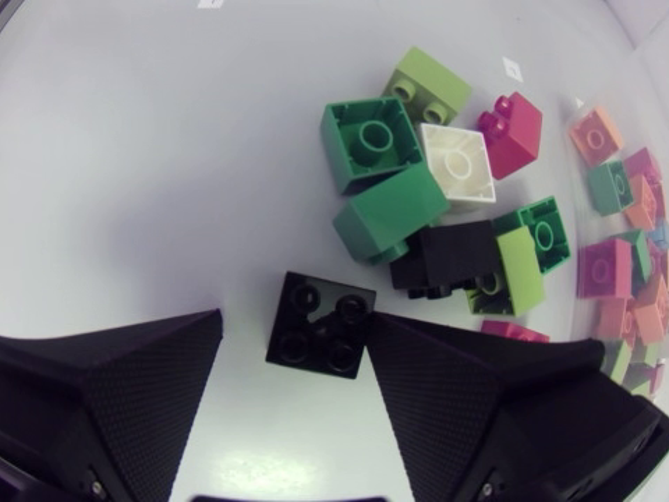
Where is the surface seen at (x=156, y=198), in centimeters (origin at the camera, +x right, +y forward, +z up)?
(-7.3, 11.5, 2.1)

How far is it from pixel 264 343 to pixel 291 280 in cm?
2.9

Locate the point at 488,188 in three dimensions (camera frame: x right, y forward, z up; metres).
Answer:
(0.065, 0.119, 0.025)

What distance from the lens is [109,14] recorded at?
0.12m

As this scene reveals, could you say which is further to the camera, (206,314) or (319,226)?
(319,226)

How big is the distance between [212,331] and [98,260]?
0.06 meters

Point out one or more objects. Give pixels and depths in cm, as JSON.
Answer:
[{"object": "white brick", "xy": [456, 159], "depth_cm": 11.9}, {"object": "black brick", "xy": [321, 325], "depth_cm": 10.0}, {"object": "lime brick", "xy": [429, 84], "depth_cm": 11.0}]

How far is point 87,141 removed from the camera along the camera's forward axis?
110 millimetres

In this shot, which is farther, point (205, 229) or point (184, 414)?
point (205, 229)

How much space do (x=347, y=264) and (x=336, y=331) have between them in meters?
0.03

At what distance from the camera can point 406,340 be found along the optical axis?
79 mm

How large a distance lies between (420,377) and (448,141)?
92 millimetres

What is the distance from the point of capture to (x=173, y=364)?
0.07 metres

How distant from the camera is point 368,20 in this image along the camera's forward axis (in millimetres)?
149

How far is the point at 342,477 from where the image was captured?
114mm

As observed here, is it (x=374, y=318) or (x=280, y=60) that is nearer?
(x=374, y=318)

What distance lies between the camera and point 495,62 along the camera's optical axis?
0.16 meters

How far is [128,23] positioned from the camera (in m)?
0.12
